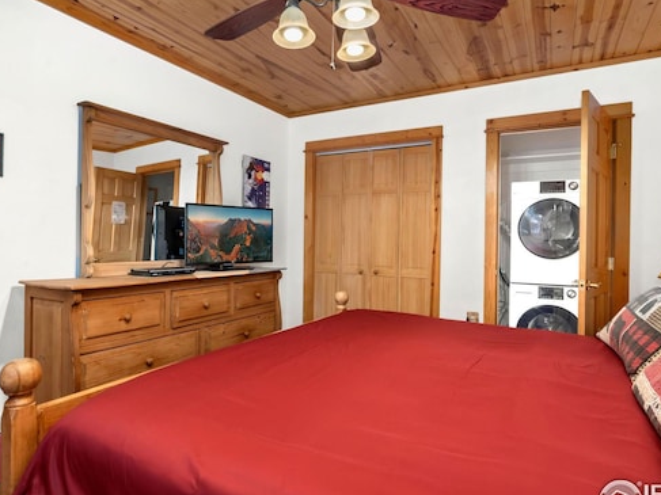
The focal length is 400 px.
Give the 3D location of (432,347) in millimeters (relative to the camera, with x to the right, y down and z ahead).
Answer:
(413, 406, 1628)

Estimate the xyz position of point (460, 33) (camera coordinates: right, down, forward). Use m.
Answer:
(0.84, -1.38, 2.56)

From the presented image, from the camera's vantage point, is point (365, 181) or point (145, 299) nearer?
point (145, 299)

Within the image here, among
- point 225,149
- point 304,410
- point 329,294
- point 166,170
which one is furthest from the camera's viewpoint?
point 329,294

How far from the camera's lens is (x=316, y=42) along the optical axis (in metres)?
2.70

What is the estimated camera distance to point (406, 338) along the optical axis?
1785 millimetres

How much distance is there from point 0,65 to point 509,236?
14.0 ft

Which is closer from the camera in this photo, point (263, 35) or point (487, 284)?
point (263, 35)

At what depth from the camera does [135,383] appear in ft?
3.96

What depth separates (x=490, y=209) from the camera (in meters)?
3.26

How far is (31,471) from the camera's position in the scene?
3.31 feet

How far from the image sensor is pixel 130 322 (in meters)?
2.20

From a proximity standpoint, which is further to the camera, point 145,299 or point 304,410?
point 145,299

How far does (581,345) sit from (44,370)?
2.54 metres

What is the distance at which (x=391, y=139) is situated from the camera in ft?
12.2

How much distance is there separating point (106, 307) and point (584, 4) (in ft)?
10.1

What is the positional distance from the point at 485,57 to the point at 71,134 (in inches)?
111

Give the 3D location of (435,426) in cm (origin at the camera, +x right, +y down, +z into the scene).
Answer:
(25, 42, 95)

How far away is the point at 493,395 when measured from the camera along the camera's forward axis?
44.7 inches

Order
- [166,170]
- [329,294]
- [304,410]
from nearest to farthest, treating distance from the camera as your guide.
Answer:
1. [304,410]
2. [166,170]
3. [329,294]

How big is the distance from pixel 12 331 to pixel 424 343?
211cm

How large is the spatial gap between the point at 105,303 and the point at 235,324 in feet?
3.31

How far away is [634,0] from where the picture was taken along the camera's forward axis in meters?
2.19
